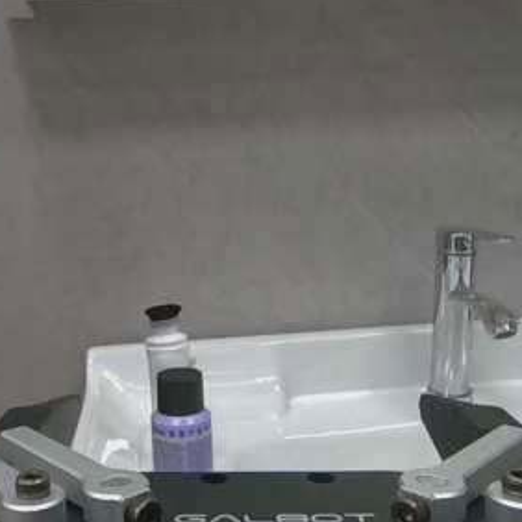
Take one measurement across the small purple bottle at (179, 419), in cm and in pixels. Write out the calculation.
Actual size ~ 4.1 cm
Edges: (152, 419), (210, 419)
Apparent size = 210 - 152 = 58 px
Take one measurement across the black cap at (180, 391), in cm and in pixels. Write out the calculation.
Actual size ~ 3.3 cm
Edges: (180, 369), (180, 415)
Apparent size = 415 - 369 = 46 px
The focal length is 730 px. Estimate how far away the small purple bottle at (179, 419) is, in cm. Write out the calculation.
Depth = focal length * actual size / apparent size = 730 * 4.1 / 58 = 51.6 cm
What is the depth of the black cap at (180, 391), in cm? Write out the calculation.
Depth = focal length * actual size / apparent size = 730 * 3.3 / 46 = 52.4 cm
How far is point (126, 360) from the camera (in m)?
0.807
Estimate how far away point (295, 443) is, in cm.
72.9
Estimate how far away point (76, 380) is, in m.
0.838
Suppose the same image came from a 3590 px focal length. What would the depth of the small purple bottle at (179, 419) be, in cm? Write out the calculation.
Depth = focal length * actual size / apparent size = 3590 * 4.1 / 58 = 253.8 cm
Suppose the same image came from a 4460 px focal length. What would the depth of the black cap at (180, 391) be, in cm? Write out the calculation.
Depth = focal length * actual size / apparent size = 4460 * 3.3 / 46 = 320.0 cm
